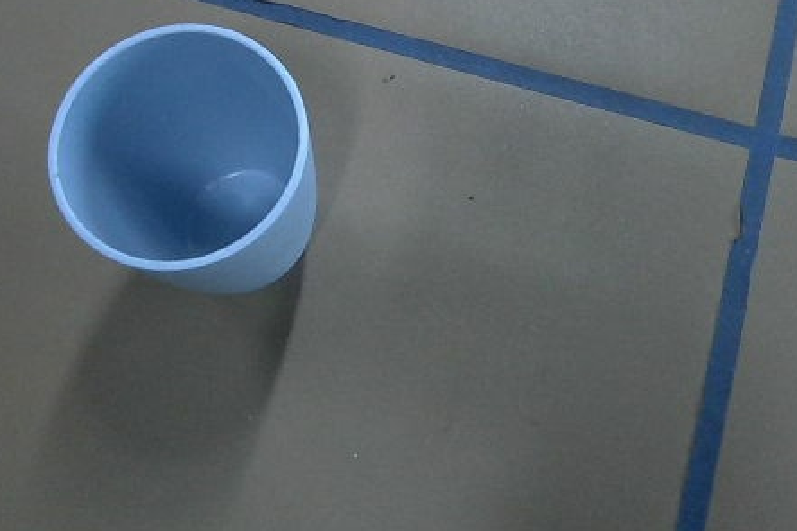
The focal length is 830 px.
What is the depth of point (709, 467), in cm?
30.5
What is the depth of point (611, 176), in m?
0.345
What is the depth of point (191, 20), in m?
0.383
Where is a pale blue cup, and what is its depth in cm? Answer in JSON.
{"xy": [183, 174], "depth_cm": 33.7}
